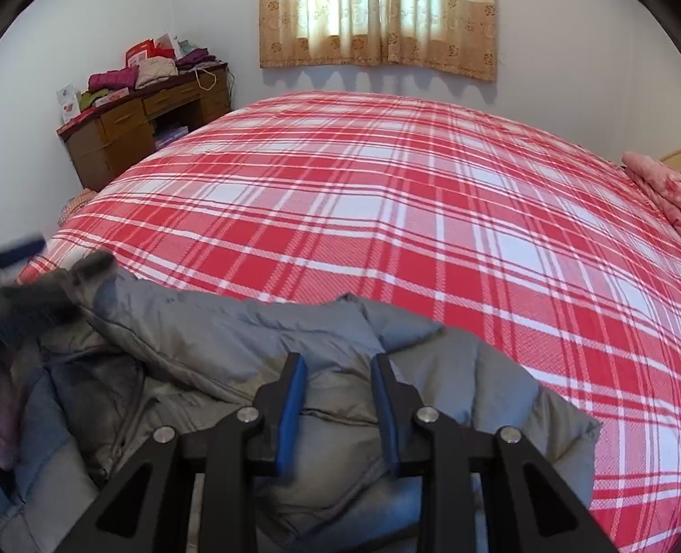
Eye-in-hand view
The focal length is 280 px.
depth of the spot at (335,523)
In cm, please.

7.0 centimetres

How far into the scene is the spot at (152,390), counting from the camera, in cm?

11.9 centimetres

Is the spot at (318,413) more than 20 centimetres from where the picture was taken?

no

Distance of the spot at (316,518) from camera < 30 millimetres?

no

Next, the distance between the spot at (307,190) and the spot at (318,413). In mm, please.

239 millimetres

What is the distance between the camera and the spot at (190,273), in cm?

20.4 centimetres

